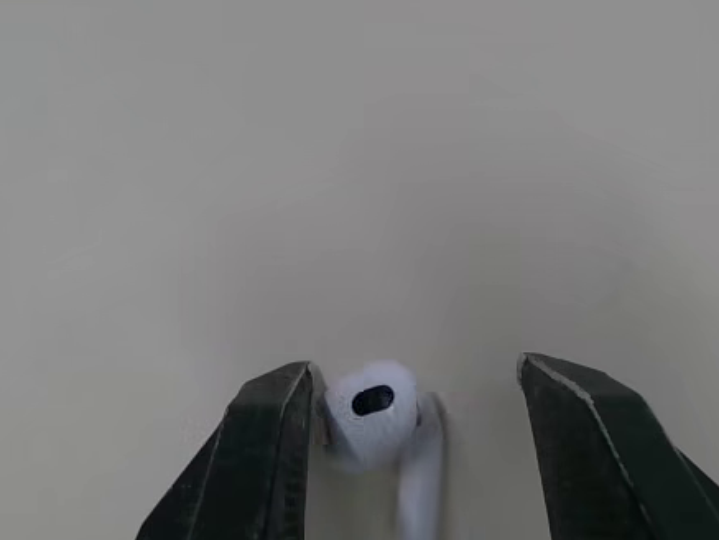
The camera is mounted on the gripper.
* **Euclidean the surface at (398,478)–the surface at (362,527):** 0.5 in.
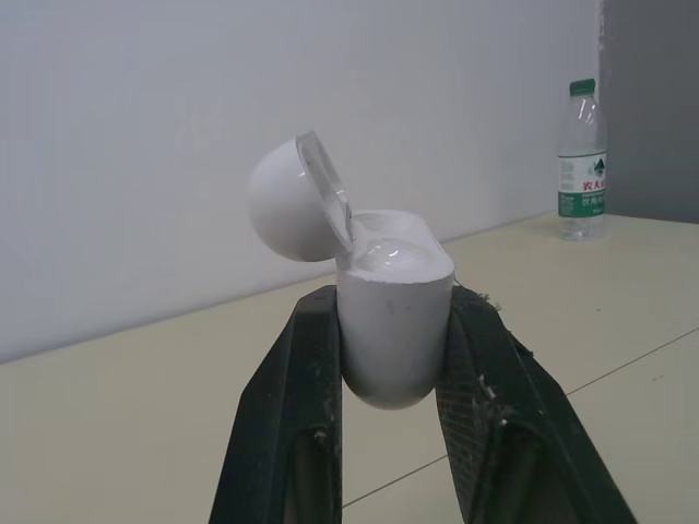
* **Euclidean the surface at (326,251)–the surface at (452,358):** 1.1 in.
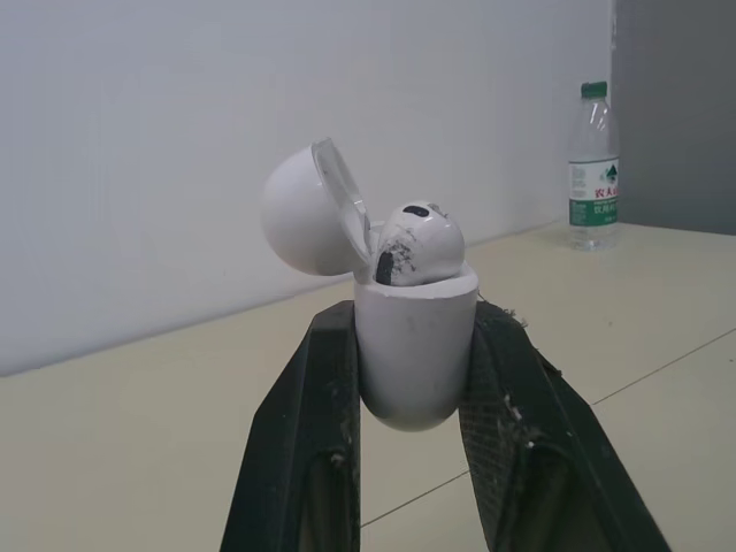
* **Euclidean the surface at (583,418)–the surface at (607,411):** 11.0 in.
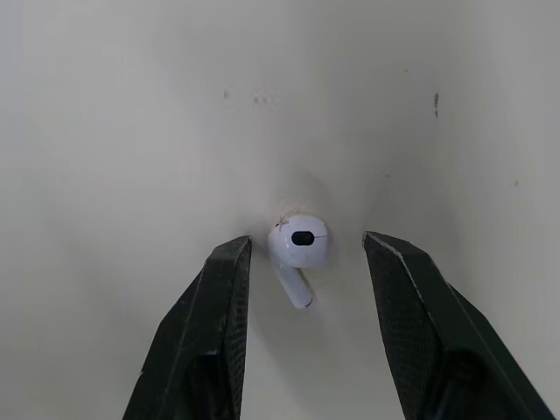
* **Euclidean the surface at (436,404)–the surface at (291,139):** 2.7 in.
